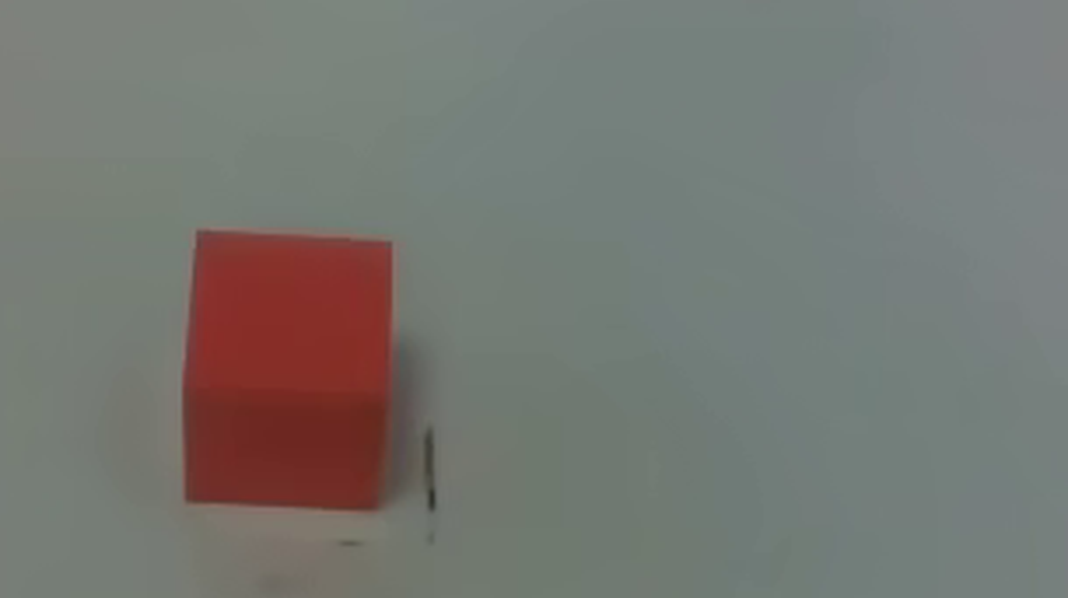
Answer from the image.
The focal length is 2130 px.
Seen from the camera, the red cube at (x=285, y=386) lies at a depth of 41 cm.
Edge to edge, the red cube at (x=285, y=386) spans 4 cm.
